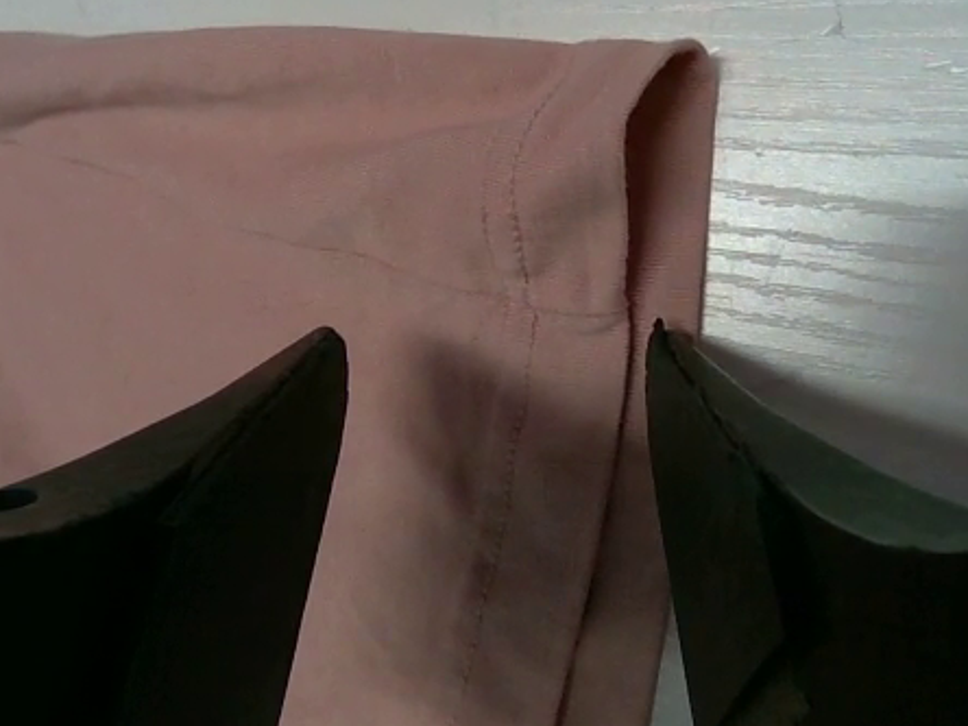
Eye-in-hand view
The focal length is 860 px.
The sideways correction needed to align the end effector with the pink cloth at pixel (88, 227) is 4 in left.
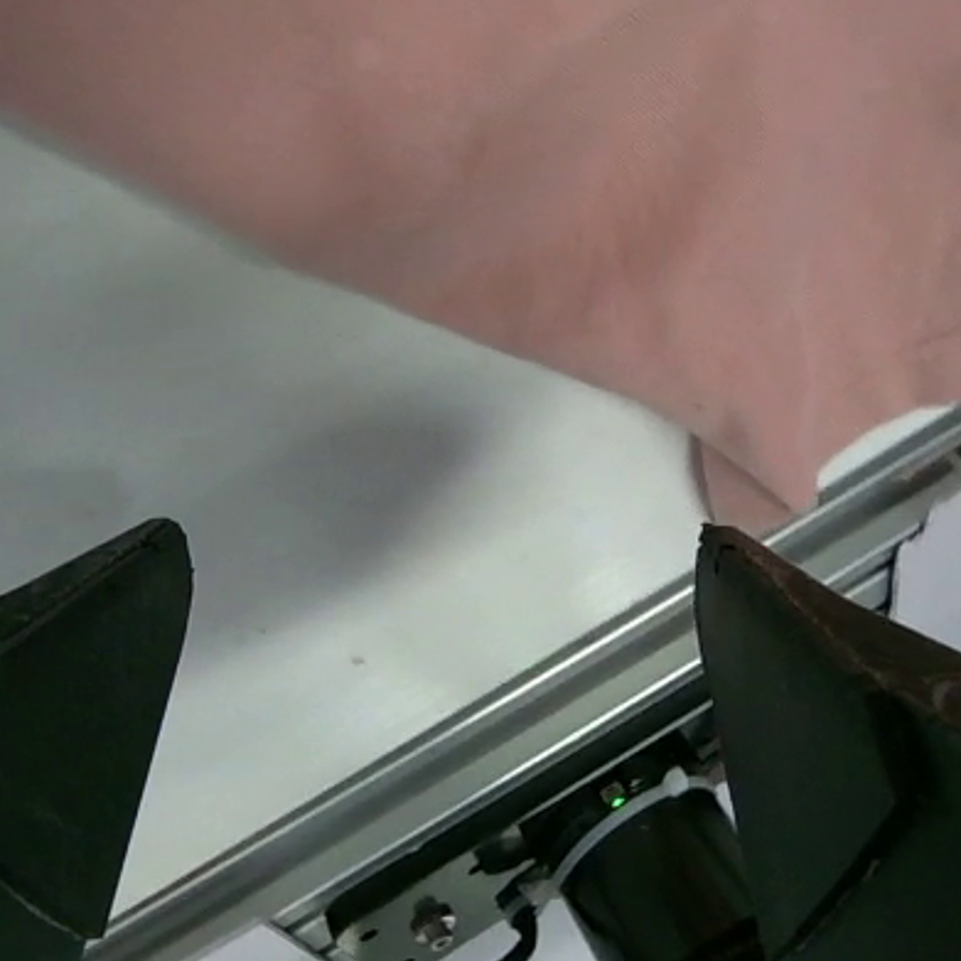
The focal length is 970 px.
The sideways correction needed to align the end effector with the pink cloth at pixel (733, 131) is 2 in right.
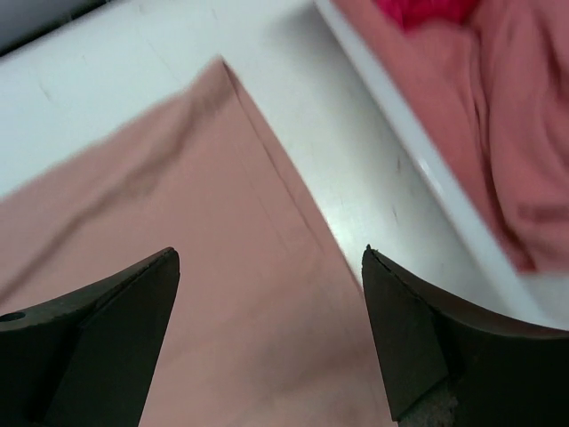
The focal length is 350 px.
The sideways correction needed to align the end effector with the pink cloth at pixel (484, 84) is 5 in right.
